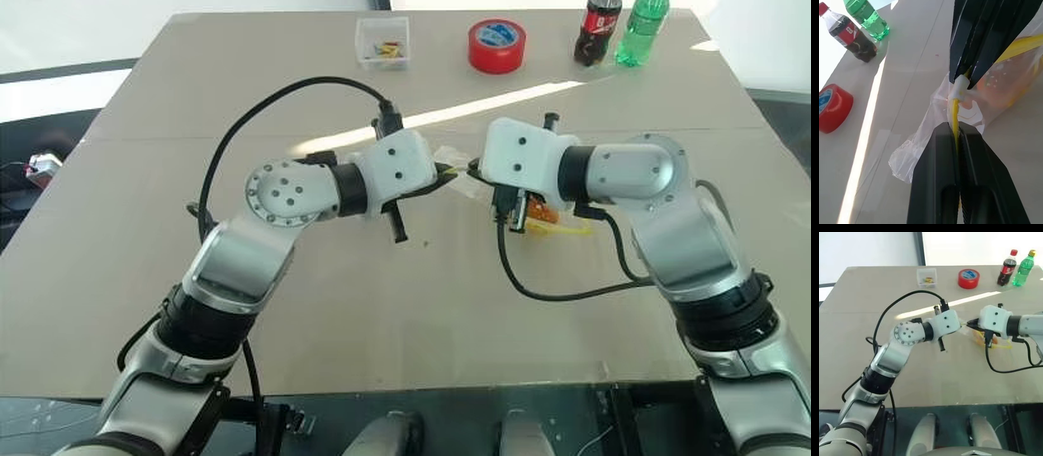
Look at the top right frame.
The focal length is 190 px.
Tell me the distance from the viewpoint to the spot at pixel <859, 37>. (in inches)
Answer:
about 18.4 inches
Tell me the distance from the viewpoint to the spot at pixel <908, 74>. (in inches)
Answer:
about 14.6 inches
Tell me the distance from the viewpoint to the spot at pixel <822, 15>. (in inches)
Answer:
about 16.5 inches
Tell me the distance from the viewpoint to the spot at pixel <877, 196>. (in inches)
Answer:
about 10.2 inches
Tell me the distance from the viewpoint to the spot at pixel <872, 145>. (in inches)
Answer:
about 12.7 inches
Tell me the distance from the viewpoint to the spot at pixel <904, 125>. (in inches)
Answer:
about 12.0 inches
